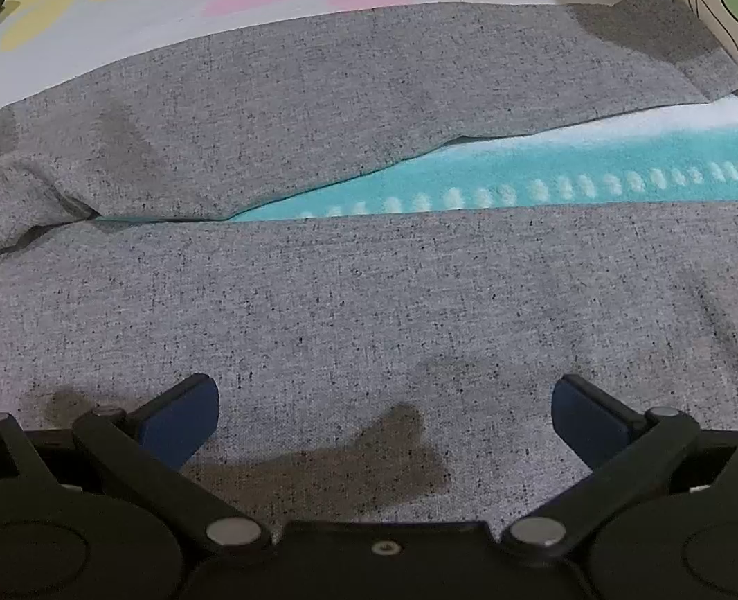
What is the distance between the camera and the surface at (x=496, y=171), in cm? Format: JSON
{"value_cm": 33}

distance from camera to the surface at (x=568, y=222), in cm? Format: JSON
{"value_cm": 31}

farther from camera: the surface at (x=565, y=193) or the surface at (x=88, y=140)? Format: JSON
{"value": "surface at (x=88, y=140)"}

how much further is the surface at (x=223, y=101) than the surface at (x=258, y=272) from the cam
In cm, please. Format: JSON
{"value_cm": 7}

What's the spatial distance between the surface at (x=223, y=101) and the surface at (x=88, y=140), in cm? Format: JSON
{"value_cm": 12}

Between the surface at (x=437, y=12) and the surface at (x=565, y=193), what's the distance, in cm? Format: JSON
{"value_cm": 21}

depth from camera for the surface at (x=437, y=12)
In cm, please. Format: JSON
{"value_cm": 40}

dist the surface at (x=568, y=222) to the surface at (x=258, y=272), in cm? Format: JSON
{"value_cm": 19}

